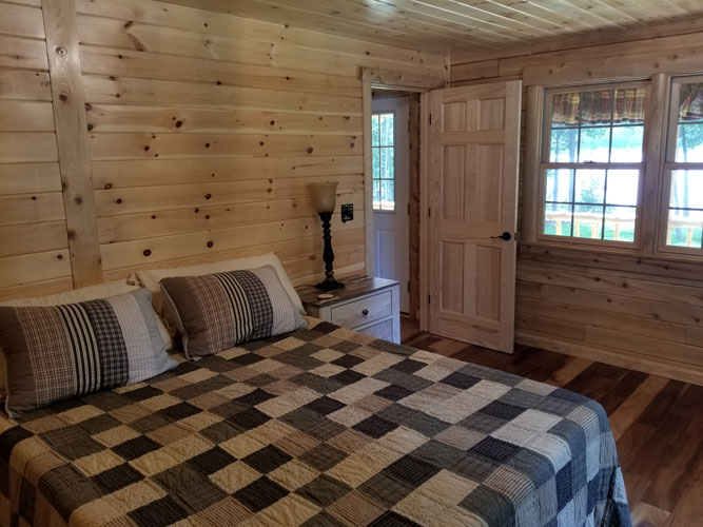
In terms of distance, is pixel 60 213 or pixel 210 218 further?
pixel 210 218

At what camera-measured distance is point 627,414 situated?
3.15 metres

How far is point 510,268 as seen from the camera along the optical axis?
3967 millimetres

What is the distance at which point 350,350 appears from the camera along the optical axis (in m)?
2.47

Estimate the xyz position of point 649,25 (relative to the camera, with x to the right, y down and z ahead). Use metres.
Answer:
(1.82, -1.45, 3.38)

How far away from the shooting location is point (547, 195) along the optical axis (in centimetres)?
405

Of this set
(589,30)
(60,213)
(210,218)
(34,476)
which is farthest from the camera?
(589,30)

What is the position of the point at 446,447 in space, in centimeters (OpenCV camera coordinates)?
(28, 55, 164)

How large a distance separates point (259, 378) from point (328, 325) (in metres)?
0.70

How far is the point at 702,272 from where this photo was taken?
11.2ft

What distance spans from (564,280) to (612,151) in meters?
0.96

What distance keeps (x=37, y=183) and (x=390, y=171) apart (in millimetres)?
3084

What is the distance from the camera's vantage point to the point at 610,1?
2.82 metres

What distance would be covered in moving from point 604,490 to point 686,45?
2745 millimetres

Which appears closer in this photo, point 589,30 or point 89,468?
point 89,468

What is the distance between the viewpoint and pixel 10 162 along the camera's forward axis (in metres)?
2.25

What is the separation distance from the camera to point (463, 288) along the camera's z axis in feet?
14.1

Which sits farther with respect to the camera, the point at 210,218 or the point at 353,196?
the point at 353,196

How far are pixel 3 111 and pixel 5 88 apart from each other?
0.09 m

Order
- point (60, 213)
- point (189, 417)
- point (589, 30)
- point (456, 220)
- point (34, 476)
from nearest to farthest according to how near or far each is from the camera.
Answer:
point (34, 476) < point (189, 417) < point (60, 213) < point (589, 30) < point (456, 220)

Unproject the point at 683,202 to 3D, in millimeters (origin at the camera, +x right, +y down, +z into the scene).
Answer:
(2092, -382, 3490)

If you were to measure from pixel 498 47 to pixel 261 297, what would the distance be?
264 cm

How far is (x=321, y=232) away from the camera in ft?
11.7
